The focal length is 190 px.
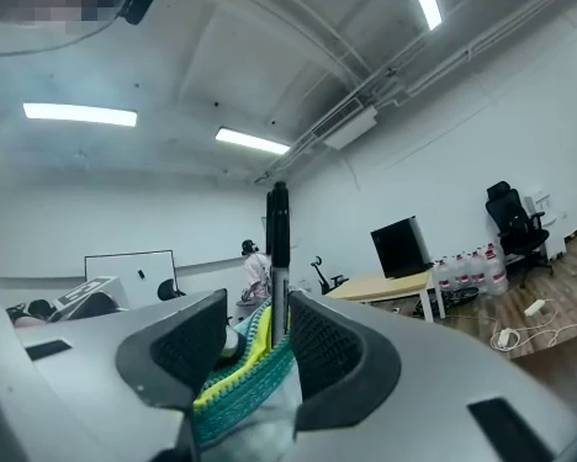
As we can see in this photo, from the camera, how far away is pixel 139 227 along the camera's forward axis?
228.9 cm

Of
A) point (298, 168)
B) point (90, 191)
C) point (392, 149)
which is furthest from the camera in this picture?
point (298, 168)

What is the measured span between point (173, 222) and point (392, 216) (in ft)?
11.743

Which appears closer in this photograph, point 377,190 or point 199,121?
point 199,121

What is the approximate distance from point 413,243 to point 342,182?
7.369ft

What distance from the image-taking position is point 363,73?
2.311m

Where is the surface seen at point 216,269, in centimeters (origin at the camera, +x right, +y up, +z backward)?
(-120.7, -67.8, -303.2)

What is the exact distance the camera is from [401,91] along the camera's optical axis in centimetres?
209.3

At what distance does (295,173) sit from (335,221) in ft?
4.958

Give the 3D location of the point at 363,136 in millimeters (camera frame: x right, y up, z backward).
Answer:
(1400, 1662, -3064)

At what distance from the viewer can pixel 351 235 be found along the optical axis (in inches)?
137.73

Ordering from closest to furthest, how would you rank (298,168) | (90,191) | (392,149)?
(90,191) → (392,149) → (298,168)

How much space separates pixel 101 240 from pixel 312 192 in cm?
390.9

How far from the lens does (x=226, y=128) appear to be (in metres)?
1.944

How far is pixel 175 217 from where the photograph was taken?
2727 millimetres

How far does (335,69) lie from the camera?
202.2cm

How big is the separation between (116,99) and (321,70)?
284.4 cm

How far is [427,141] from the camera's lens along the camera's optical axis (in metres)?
2.354

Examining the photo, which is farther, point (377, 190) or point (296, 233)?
point (296, 233)

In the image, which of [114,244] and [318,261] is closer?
[114,244]

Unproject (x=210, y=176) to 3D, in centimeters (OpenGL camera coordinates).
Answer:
(-154.3, 106.3, -337.5)

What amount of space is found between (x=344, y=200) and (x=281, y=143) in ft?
5.427

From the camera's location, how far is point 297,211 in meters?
4.336
